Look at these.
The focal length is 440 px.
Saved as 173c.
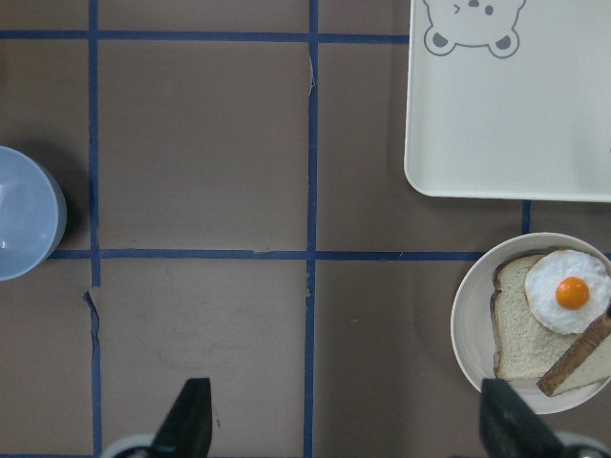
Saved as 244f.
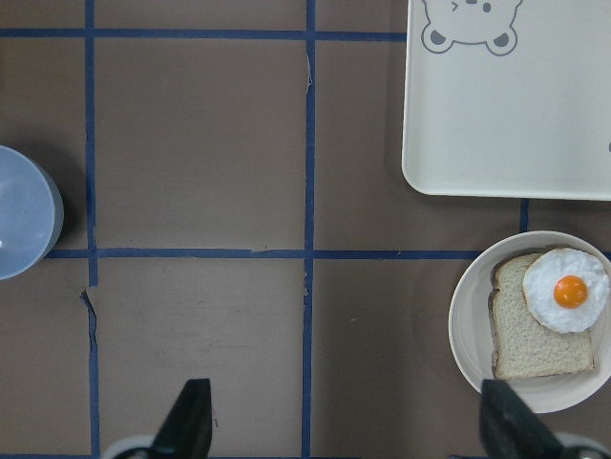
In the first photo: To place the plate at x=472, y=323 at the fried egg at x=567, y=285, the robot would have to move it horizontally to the right in the image.
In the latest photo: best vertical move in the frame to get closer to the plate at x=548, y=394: down
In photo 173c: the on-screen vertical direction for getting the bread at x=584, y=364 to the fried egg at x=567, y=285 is up
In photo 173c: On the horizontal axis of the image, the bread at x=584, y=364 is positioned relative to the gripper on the right.
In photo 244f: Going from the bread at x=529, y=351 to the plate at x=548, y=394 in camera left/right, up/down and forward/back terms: 2.5 cm to the right, 5.0 cm down and 0.8 cm forward.
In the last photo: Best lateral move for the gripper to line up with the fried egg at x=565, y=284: right.
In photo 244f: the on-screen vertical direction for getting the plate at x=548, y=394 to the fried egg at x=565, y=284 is up
